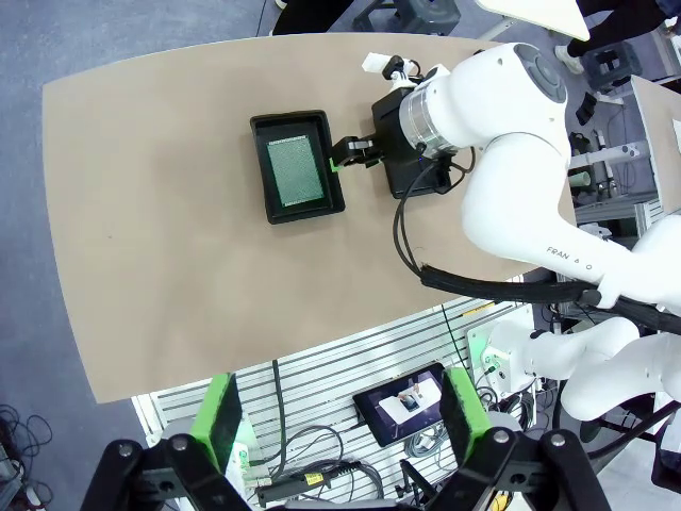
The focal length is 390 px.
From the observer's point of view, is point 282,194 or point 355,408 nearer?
point 282,194

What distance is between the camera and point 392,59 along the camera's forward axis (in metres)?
0.46

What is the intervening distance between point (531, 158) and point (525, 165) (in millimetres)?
11

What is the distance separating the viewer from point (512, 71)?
11.79 inches

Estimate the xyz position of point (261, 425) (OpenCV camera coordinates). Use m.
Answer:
(-0.176, 0.363, 0.780)

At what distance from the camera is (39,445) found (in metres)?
1.16

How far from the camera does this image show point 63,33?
1158 mm

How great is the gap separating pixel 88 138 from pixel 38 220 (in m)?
1.00

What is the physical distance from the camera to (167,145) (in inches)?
23.31

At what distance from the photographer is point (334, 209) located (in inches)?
26.21

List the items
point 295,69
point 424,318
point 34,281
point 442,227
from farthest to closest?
point 34,281, point 424,318, point 442,227, point 295,69

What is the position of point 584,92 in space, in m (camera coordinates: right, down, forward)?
(1.870, -1.289, 2.321)

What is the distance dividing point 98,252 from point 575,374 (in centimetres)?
94.8

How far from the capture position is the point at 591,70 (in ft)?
7.62

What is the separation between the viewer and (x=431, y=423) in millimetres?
778

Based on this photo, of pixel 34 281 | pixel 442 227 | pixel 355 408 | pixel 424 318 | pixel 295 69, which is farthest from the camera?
pixel 34 281

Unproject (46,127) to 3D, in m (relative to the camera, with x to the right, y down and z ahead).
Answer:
(-0.526, -0.238, 0.509)

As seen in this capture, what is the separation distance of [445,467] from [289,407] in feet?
1.65

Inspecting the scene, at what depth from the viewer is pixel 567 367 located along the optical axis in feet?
2.43

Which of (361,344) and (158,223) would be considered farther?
(361,344)

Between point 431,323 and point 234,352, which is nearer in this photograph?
point 234,352

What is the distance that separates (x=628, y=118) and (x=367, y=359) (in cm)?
328.4

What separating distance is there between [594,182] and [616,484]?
2.40m
